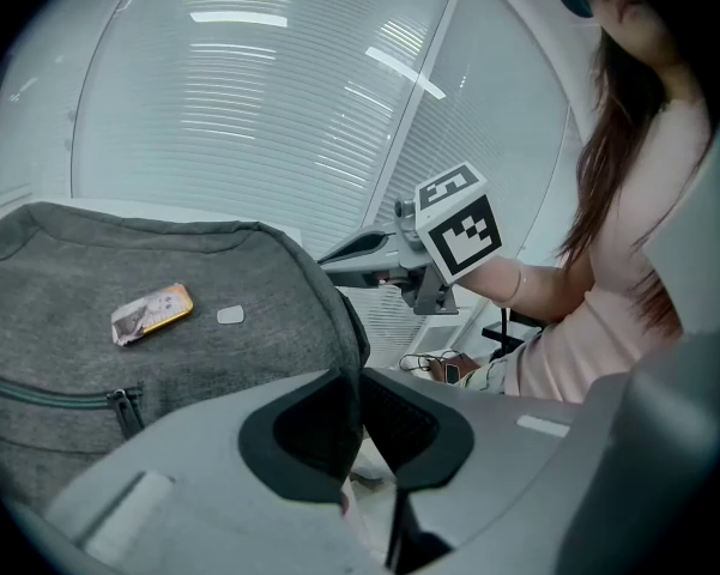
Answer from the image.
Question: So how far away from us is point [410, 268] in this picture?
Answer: 5.9 in.

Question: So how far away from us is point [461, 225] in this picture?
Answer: 4.6 in.

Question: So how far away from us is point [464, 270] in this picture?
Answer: 5.5 in.

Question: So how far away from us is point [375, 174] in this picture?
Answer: 19.9 in.

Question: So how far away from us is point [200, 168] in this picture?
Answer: 13.0 in.

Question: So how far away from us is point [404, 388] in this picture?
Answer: 3.1 in.

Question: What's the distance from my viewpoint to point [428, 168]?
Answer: 21.2 in.

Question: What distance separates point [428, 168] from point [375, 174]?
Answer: 8.0 in.

